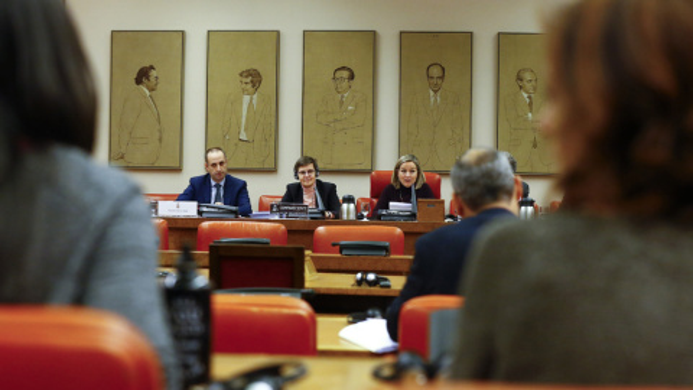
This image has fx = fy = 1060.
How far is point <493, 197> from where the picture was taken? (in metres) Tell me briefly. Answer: The estimated depth of point <493, 197> from the camera is 4.92 m.
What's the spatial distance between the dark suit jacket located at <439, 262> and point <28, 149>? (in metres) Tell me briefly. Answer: The Euclidean distance from the dark suit jacket located at <439, 262> to point <28, 149> measures 2.29 m.
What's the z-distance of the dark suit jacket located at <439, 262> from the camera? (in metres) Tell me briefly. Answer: The camera is separated from the dark suit jacket located at <439, 262> by 4.79 m.
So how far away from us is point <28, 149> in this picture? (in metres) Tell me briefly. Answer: Point <28, 149> has a depth from the camera of 2.96 m.
